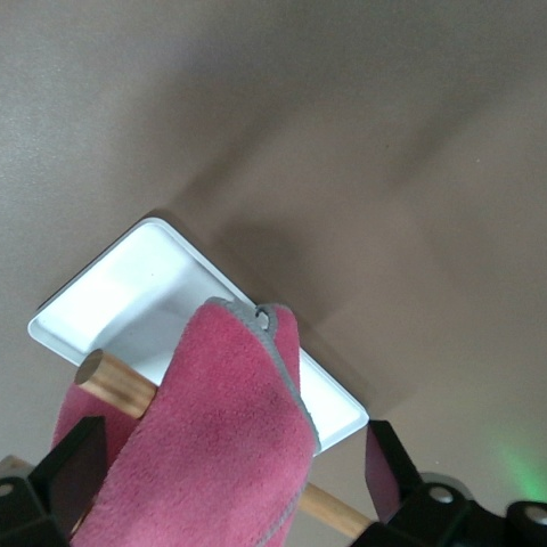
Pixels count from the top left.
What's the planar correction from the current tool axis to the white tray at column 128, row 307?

Left 0.070 metres and up 0.037 metres.

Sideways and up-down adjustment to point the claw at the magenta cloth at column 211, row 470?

Left 0.011 metres and down 0.015 metres.

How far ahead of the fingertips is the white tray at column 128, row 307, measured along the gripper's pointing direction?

Approx. 0.100 metres.

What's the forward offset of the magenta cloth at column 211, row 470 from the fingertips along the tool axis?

Approx. 0.009 metres.

